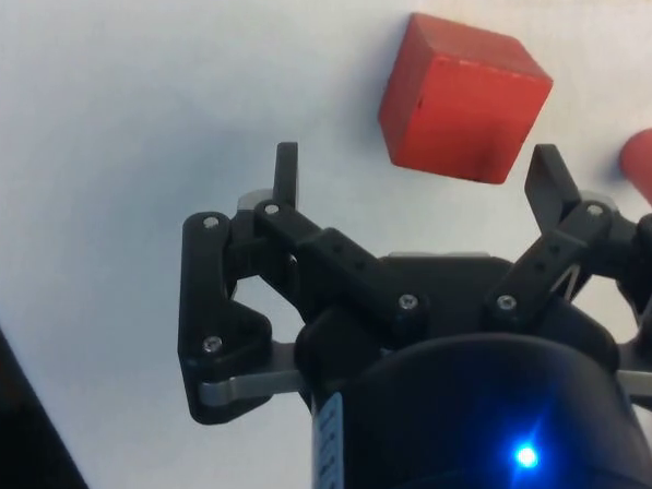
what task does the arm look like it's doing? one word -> grasping
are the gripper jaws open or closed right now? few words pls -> open, fingers spread wide
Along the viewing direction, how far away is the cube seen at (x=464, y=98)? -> 25.6 cm
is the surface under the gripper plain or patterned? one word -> plain
